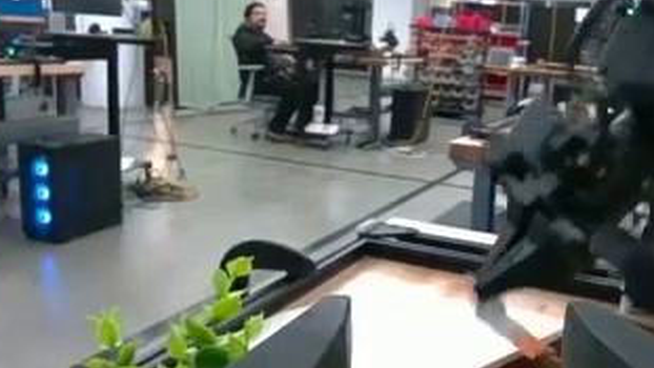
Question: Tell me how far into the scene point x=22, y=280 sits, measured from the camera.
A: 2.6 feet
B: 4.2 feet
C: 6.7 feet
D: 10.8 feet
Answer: D: 10.8 feet

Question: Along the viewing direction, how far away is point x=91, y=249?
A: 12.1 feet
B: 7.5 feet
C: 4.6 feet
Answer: A: 12.1 feet

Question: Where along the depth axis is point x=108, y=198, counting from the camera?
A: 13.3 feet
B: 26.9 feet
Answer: A: 13.3 feet

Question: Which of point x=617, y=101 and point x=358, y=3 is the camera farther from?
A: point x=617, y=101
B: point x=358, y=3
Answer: B: point x=358, y=3

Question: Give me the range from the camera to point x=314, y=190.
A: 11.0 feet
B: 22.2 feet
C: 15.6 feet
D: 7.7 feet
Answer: C: 15.6 feet

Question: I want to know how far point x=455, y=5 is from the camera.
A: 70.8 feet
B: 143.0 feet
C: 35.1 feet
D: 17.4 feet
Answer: D: 17.4 feet

